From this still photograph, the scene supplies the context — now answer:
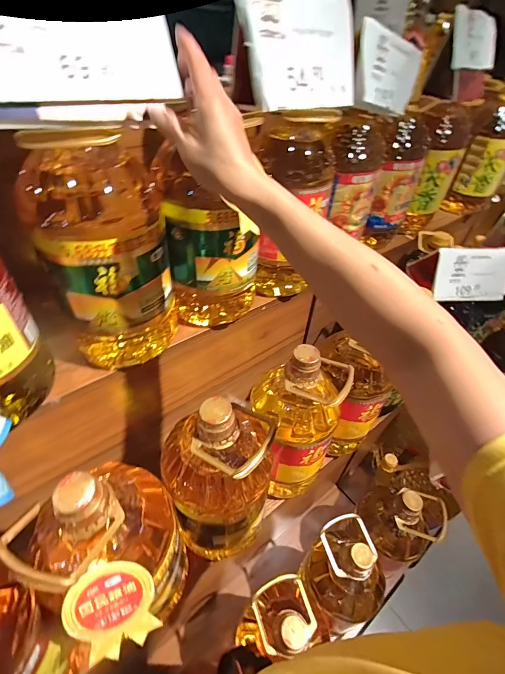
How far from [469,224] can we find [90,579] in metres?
1.40

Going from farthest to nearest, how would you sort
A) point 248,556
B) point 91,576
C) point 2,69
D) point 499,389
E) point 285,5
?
point 248,556 > point 285,5 > point 91,576 > point 2,69 > point 499,389

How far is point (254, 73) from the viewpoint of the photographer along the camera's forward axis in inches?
17.34

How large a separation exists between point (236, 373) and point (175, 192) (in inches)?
17.66

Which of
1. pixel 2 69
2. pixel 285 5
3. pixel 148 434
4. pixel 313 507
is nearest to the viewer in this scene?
pixel 2 69

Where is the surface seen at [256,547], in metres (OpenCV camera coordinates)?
(0.009, 0.564, 0.884)

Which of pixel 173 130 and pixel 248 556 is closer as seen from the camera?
pixel 173 130

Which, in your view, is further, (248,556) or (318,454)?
(248,556)

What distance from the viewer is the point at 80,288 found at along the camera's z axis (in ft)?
1.41

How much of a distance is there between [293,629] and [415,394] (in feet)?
1.58

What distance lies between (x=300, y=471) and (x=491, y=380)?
40.0 cm

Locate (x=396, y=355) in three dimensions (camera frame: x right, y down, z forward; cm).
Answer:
(12.9, 1.6, 29.4)

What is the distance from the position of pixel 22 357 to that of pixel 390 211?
804 mm

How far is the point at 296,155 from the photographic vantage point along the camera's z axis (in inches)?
21.09

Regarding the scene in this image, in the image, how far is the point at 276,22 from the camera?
443 mm

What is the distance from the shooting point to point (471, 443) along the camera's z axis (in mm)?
227

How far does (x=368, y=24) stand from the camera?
51.3 centimetres

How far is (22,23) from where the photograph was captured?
0.29 m

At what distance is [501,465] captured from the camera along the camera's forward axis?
210 millimetres

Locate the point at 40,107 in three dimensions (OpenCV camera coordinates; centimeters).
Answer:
(-20.6, -22.3, 32.0)

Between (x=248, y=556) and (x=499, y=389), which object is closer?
(x=499, y=389)

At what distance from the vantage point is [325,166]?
567 mm

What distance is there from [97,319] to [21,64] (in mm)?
267
